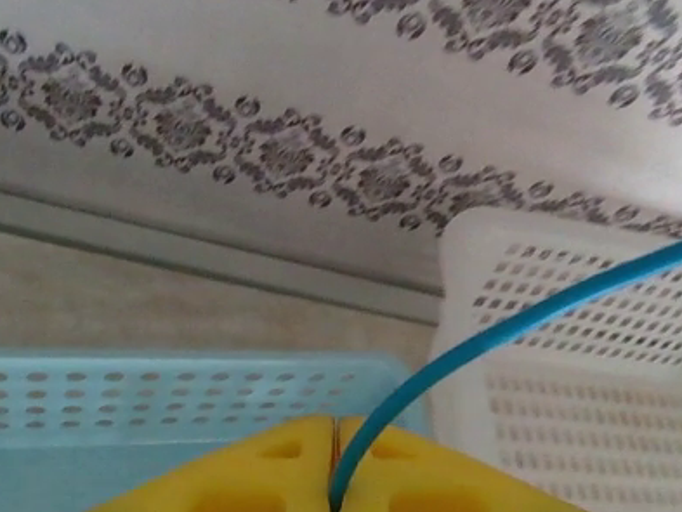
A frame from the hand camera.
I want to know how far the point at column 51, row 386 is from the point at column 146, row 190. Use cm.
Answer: 15.7 centimetres
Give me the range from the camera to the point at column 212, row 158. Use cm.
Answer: 39.0 centimetres
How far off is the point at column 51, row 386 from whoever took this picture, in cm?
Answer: 28.6 centimetres
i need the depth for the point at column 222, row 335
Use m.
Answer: 0.398 metres
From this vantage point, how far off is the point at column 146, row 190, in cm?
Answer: 41.2 centimetres
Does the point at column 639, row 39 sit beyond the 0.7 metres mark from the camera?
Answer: nope
